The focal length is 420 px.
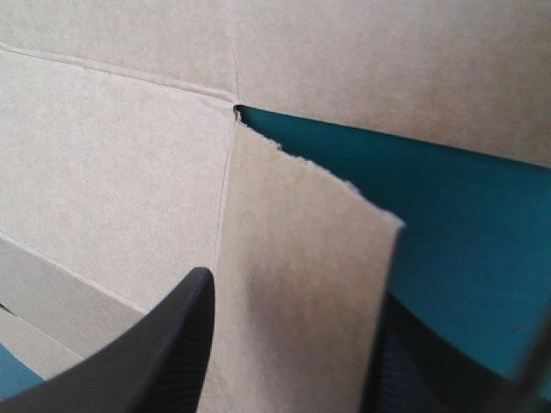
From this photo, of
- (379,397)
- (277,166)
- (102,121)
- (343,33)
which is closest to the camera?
(379,397)

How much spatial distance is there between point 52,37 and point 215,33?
8.5 centimetres

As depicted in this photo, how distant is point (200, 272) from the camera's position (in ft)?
0.373

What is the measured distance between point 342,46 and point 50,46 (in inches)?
5.16

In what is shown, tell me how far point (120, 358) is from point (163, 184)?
0.363 feet

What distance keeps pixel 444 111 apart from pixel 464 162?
0.015 meters

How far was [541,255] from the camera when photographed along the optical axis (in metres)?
0.116

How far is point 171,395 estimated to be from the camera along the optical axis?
79mm

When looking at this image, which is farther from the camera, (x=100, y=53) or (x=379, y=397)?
(x=100, y=53)

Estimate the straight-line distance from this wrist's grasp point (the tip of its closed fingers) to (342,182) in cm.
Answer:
4.1

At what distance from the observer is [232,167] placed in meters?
0.155

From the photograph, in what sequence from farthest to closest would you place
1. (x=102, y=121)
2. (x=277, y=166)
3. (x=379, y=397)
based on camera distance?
(x=102, y=121), (x=277, y=166), (x=379, y=397)

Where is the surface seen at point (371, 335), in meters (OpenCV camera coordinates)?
(0.022, 0.033, 0.095)

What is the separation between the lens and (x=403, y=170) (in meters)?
0.124

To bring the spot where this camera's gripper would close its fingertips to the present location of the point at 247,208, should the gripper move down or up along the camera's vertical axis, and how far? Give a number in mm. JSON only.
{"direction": "up", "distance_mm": 24}

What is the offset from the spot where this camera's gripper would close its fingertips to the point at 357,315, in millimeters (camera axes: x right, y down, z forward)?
(19, 0, -16)

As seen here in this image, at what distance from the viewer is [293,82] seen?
128 mm

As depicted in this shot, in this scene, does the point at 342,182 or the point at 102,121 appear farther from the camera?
the point at 102,121

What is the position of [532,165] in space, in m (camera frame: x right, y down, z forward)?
(0.064, -0.005, 0.106)

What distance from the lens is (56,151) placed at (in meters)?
0.209

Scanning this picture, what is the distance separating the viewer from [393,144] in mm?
122

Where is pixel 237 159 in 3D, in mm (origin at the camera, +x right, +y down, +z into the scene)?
(-13, -10, 153)

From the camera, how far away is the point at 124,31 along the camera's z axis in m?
0.154

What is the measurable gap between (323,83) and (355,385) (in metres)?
0.082

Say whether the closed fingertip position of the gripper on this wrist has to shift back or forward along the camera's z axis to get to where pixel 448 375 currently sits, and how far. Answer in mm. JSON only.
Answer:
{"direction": "back", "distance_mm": 52}

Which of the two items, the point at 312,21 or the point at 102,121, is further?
the point at 102,121
